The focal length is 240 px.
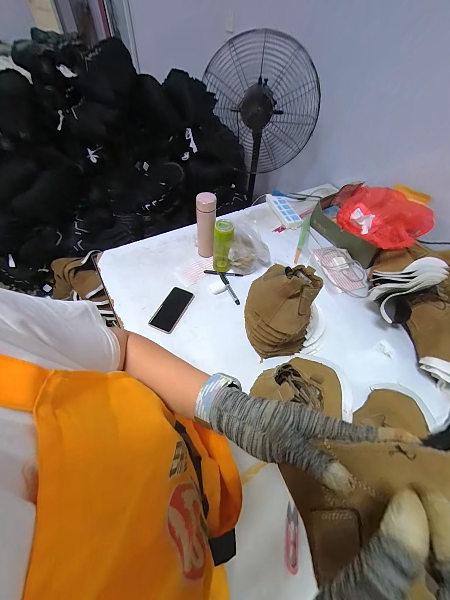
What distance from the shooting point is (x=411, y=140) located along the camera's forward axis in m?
1.350

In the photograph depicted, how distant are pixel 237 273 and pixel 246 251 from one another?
10.7 centimetres

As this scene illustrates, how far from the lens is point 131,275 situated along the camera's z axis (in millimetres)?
888

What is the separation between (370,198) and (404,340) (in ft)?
2.037

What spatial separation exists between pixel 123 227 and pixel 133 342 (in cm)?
136.3

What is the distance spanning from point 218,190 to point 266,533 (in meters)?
2.000

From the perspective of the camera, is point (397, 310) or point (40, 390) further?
point (397, 310)

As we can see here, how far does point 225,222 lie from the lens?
0.797 metres

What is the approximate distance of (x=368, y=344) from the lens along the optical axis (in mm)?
809

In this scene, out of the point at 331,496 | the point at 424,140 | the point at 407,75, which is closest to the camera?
the point at 331,496

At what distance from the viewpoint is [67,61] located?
1.240 meters

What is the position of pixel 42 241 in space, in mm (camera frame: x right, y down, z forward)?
(-1153, -369, 1548)

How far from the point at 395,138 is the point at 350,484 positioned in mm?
1763

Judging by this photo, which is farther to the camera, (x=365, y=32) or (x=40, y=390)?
(x=365, y=32)

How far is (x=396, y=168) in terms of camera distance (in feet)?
4.782

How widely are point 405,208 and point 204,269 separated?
2.611ft

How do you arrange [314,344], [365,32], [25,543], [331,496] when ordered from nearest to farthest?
[25,543], [331,496], [314,344], [365,32]

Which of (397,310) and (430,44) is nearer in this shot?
(397,310)

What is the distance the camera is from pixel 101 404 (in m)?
0.224

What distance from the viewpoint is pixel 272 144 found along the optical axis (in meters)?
1.358

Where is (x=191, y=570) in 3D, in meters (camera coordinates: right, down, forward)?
(-0.030, 0.246, 0.222)

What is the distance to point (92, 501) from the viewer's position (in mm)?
174

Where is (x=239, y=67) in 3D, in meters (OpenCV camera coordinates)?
(0.060, -0.998, 1.049)
